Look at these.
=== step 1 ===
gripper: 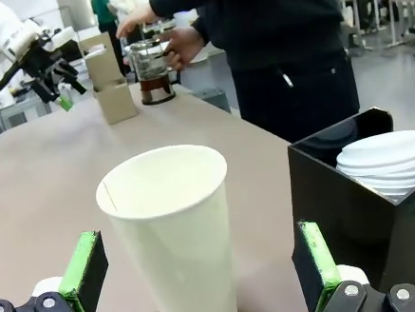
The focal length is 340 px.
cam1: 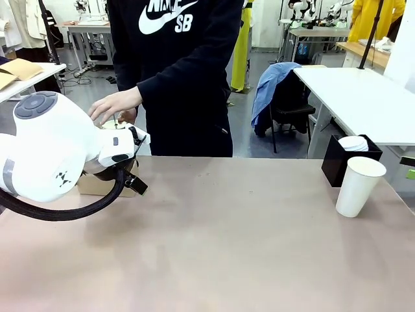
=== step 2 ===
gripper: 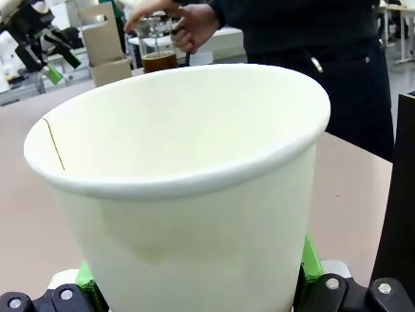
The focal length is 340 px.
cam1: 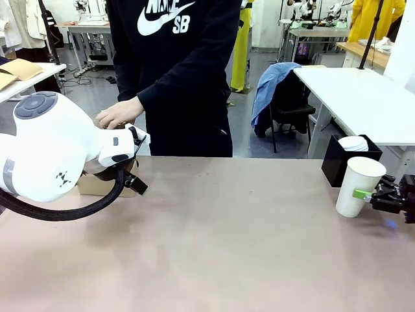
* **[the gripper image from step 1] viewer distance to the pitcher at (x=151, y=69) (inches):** 36
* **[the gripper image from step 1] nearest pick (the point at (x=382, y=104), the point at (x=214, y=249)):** point at (x=214, y=249)
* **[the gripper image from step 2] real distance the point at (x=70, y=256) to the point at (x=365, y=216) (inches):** 11
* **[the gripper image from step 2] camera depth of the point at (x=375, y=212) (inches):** 11
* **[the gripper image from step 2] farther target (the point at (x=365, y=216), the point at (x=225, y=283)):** point at (x=365, y=216)
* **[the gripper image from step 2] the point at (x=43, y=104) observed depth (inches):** 34
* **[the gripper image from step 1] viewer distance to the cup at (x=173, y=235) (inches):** 8
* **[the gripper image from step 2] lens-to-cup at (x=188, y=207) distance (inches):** 3
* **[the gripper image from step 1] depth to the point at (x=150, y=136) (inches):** 29
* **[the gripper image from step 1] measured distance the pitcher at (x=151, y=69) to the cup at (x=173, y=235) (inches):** 31
